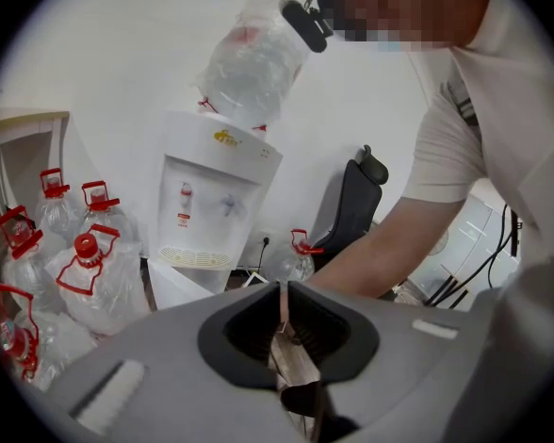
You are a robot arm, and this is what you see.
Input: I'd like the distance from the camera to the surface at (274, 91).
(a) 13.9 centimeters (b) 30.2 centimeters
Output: b
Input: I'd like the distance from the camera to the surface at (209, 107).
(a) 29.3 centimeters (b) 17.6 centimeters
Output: a
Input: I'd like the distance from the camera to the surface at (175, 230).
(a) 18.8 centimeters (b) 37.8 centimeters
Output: b
